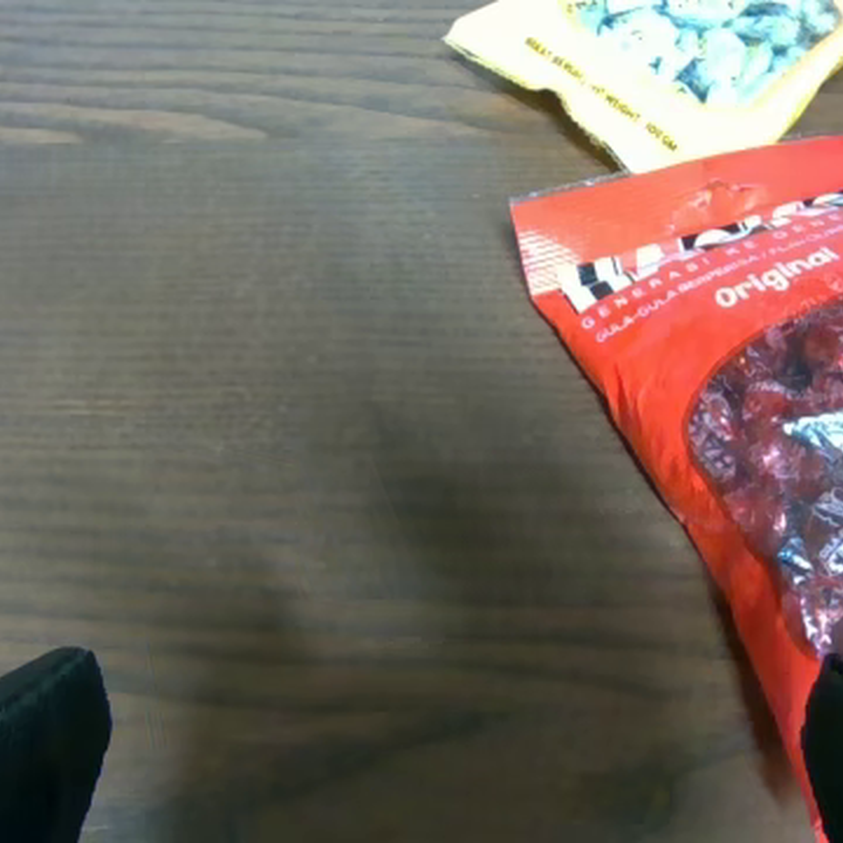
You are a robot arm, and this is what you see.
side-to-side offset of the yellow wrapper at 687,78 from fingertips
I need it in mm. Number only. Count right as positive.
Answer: 75
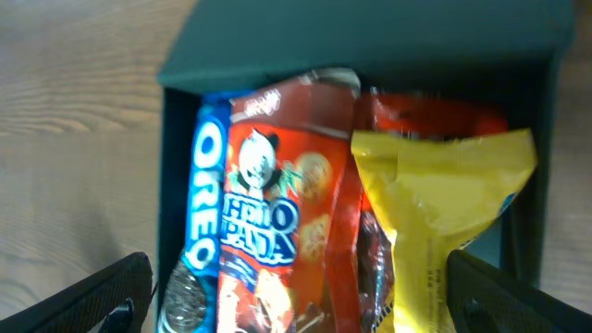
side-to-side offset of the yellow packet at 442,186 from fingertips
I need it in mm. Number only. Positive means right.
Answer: 51
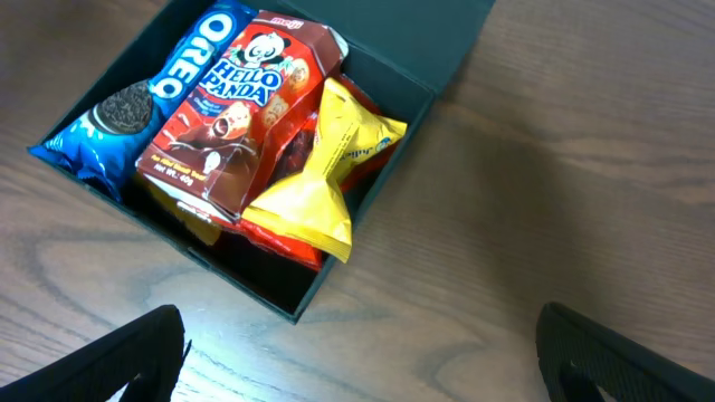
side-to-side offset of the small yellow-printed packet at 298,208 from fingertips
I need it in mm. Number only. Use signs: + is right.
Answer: -33
